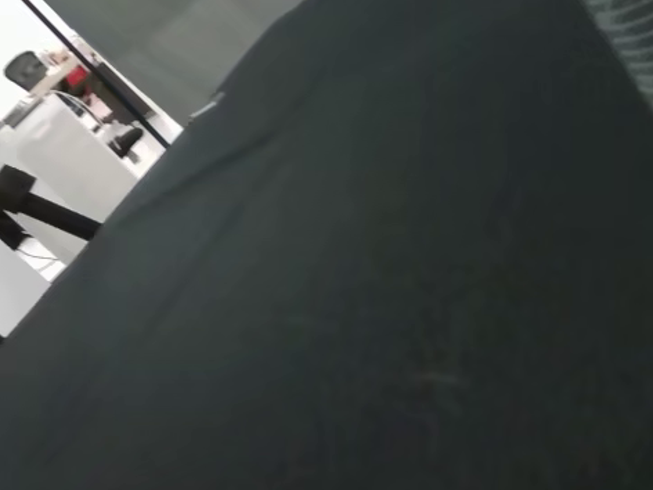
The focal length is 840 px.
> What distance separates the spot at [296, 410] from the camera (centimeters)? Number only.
28.4
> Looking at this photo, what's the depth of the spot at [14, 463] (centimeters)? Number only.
43.4
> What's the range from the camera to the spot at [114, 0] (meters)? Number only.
2.280
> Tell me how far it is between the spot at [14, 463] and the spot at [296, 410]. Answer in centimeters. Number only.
22.0
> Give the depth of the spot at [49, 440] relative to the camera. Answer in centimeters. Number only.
42.3
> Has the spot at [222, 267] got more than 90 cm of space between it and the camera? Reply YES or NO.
NO
